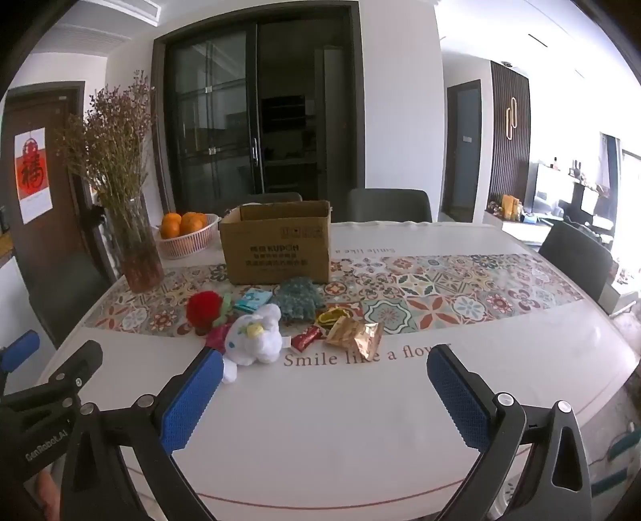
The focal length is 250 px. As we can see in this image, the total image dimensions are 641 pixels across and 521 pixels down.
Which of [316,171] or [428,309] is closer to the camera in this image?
[428,309]

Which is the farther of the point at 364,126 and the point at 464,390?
the point at 364,126

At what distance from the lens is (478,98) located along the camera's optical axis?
2047mm

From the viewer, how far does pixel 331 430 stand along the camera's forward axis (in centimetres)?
26.3

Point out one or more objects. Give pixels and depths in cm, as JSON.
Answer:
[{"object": "small teal packet", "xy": [253, 299], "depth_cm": 45.9}, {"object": "open cardboard box", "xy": [277, 244], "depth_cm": 49.3}, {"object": "white plush dog", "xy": [254, 336], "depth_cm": 32.8}, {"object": "red pompom", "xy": [203, 306], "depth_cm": 39.7}, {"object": "table", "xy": [341, 420], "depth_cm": 27.5}, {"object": "green knitted cloth", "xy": [298, 301], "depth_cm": 44.1}]

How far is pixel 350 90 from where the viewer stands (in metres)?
1.43

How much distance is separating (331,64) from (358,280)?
1.79m

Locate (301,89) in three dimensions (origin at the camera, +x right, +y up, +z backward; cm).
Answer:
(-16.8, 139.3, -146.2)

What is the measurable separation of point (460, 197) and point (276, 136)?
276.1cm

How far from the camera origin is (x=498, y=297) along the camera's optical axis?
0.47 m

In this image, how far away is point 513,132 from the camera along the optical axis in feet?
6.25

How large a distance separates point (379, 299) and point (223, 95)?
1812 mm

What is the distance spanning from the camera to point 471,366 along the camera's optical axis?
0.33m

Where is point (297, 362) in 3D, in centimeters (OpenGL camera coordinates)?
(-4.2, -13.3, -36.1)

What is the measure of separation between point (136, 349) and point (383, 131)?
1733 mm

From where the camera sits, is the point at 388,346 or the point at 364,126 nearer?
the point at 388,346

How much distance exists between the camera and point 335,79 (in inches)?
55.96

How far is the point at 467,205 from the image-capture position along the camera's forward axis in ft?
9.54
